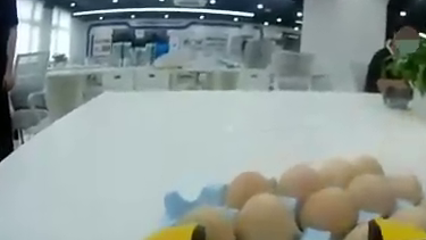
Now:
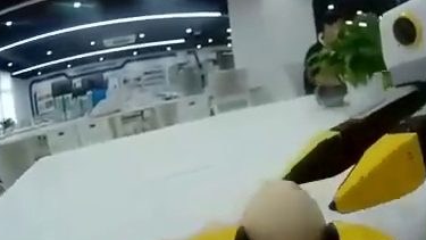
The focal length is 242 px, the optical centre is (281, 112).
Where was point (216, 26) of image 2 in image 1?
[287, 8]
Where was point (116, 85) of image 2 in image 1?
[176, 44]
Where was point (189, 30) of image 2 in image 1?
[260, 5]
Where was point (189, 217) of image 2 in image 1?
[284, 164]
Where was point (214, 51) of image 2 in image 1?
[280, 31]
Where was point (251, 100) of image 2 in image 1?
[312, 85]
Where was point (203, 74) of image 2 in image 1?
[267, 51]
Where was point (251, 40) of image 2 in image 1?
[322, 29]
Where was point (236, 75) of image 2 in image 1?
[302, 59]
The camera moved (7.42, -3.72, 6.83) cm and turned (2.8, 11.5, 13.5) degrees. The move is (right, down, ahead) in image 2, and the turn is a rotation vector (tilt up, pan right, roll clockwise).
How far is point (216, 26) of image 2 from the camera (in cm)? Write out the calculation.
Same point in image 1: (287, 8)
Lens distortion: too large to triangulate
Depth by eye ~ 499.2 cm
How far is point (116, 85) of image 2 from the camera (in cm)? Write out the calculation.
Same point in image 1: (176, 44)
Lens distortion: too large to triangulate
Depth by eye ~ 435.2 cm
